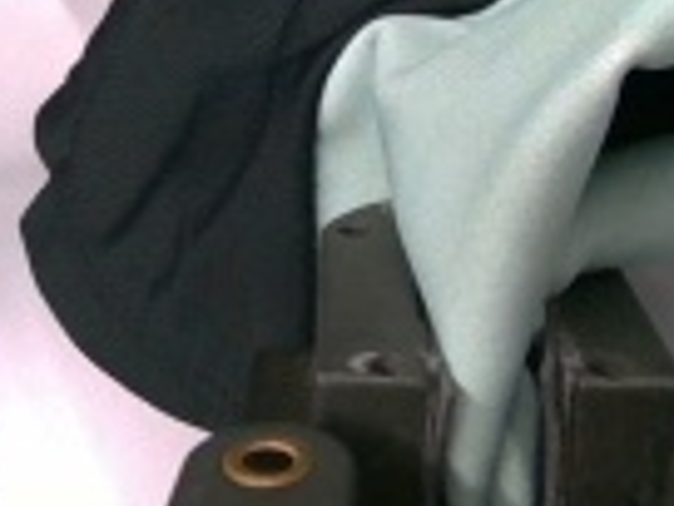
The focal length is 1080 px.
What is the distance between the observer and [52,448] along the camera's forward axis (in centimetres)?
29.1

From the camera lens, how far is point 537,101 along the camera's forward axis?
0.263ft

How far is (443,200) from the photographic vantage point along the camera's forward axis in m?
0.086

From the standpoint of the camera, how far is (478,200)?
0.268 ft

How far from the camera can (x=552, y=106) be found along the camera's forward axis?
79mm

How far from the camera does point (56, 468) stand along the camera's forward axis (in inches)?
11.34

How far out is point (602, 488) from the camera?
76 mm

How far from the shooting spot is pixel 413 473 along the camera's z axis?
7.5cm
